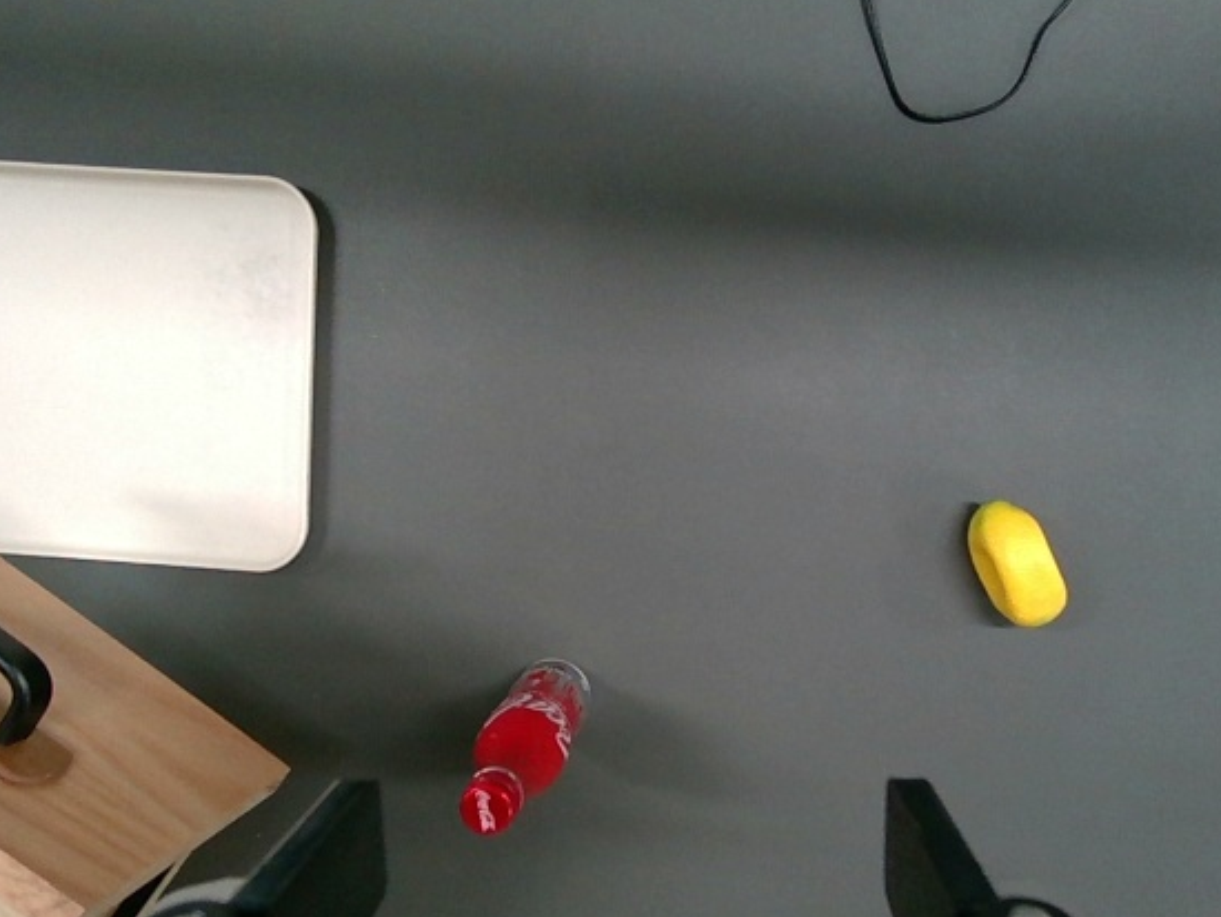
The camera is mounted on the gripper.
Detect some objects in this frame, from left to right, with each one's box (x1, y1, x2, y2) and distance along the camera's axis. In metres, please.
- red soda bottle: [460, 659, 591, 835]; 0.467 m
- yellow object: [968, 500, 1068, 626]; 0.545 m

